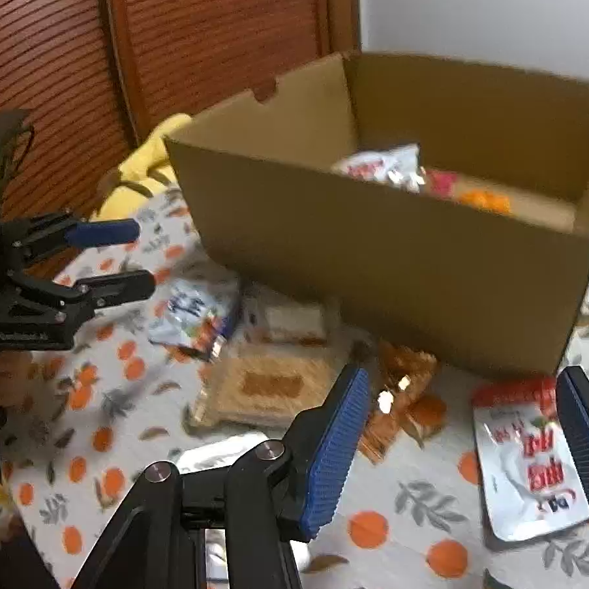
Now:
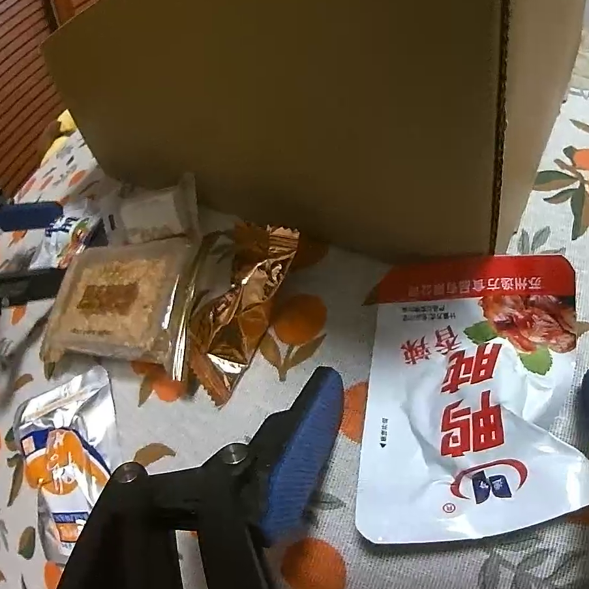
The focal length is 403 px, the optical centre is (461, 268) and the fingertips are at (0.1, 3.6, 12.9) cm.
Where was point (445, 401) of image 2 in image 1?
[527, 462]
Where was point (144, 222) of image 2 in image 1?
[288, 326]
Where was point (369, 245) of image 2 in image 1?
[468, 362]
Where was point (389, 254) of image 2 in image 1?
[482, 369]
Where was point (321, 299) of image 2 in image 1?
[441, 399]
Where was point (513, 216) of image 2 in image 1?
[564, 348]
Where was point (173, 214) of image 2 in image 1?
[318, 325]
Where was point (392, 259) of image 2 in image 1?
[485, 374]
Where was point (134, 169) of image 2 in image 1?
[260, 271]
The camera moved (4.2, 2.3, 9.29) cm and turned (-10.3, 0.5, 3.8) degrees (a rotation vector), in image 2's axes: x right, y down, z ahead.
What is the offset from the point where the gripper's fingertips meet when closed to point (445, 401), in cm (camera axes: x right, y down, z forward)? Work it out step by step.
Same point in image 1: (527, 462)
Lens distortion: too large to triangulate
Estimated depth ≈ 10.8 cm
Right of the camera = (x - centre x) * depth / focal length = (445 - 461) * 10.8 / 403 = -0.4 cm
Down from the camera = (y - centre y) * depth / focal length = (401 - 268) * 10.8 / 403 = 3.6 cm
From the fingertips = (right, down, depth) - fingertips = (-0.4, 3.6, 10.8) - (0.1, 3.6, 12.9) = (-0.5, 0.0, -2.1) cm
Between the fingers? yes
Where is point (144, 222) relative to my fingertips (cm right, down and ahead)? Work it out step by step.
Same point in image 1: (288, 326)
Lens distortion: too large to triangulate
Estimated depth ≈ 14.8 cm
Right of the camera ≈ -15.2 cm
Down from the camera ≈ -2.2 cm
From the fingertips = (right, down, depth) - fingertips = (-15.2, -2.2, 14.8) - (0.1, 3.6, 12.9) = (-15.3, -5.8, 1.9) cm
Between the fingers? no
